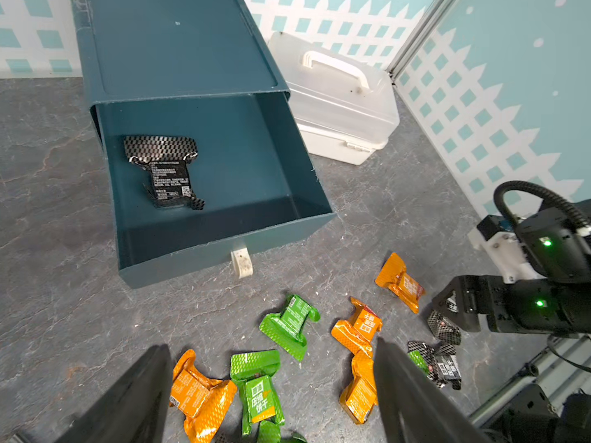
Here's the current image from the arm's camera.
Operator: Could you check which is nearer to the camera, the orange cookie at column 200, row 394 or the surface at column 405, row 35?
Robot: The orange cookie at column 200, row 394
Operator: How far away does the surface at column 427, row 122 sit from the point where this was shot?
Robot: About 82.8 cm
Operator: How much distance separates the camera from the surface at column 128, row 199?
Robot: About 24.6 cm
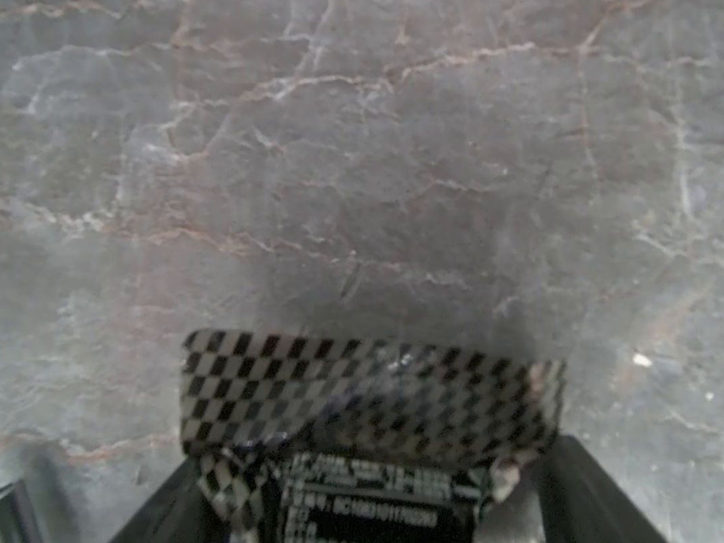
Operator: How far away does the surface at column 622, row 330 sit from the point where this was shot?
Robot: About 9.6 cm
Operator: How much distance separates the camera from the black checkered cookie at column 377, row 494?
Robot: About 8.3 cm
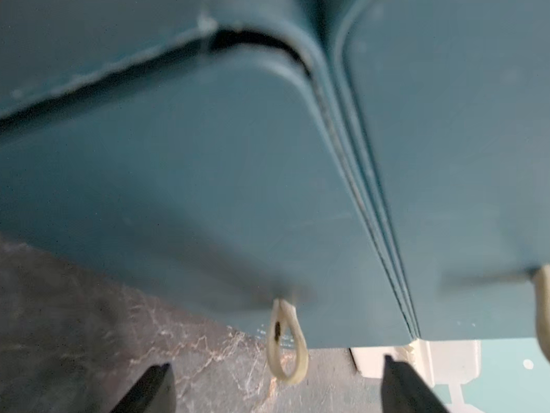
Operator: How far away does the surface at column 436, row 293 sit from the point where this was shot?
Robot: About 10.8 cm
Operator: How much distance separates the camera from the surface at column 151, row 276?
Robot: About 9.9 cm
